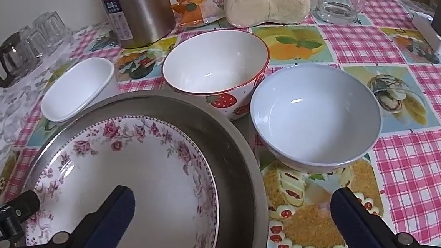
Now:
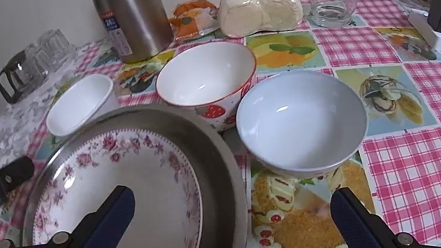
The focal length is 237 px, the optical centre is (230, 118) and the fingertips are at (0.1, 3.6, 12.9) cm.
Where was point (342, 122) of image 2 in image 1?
[357, 119]
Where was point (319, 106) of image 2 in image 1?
[333, 101]
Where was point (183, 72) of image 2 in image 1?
[190, 59]
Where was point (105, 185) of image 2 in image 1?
[105, 175]
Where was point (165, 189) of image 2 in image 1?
[173, 181]
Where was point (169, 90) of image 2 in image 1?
[176, 77]
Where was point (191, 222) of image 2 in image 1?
[203, 217]
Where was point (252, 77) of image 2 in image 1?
[265, 67]
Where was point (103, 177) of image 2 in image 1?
[103, 166]
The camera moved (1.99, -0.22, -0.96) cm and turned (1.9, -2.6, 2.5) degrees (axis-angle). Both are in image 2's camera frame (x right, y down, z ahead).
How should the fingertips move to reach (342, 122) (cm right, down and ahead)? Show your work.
Same point in image 1: (357, 119)
Lens distortion: too large to triangulate
Depth by eye ≈ 20.7 cm
Right of the camera ≈ 10.7 cm
Down from the camera ≈ 0.4 cm
From the fingertips = (right, down, depth) − fingertips = (10.7, 0.4, 20.7) − (0.1, 3.6, 12.9) = (10.6, -3.2, 7.8) cm
Is that point where the fingertips would close? no
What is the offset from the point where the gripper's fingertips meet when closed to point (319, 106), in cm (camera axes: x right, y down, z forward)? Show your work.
Same point in image 1: (333, 101)
Lens distortion: too large to triangulate
Depth by eye ≈ 23.1 cm
Right of the camera ≈ 9.1 cm
Down from the camera ≈ -1.3 cm
From the fingertips = (right, down, depth) − fingertips = (9.1, -1.3, 23.1) − (0.1, 3.6, 12.9) = (9.0, -4.9, 10.2) cm
Is that point where the fingertips would close? no
